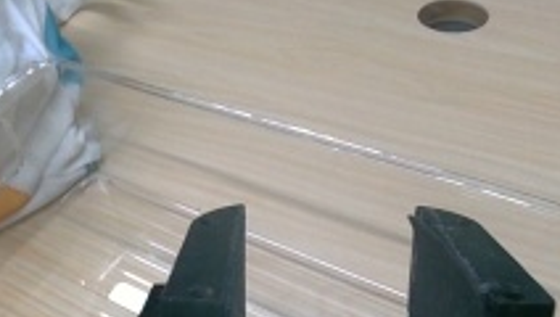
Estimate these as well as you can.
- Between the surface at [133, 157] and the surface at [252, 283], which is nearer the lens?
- The surface at [252, 283], by the look of it.
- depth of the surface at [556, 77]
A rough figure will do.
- Estimated at 357 mm.
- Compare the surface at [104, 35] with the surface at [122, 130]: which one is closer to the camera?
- The closer one is the surface at [122, 130].
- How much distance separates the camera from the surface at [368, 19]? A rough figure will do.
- Looks like 432 mm.
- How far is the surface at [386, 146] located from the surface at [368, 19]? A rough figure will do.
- About 143 mm.
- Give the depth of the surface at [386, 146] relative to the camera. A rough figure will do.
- Approximately 325 mm.
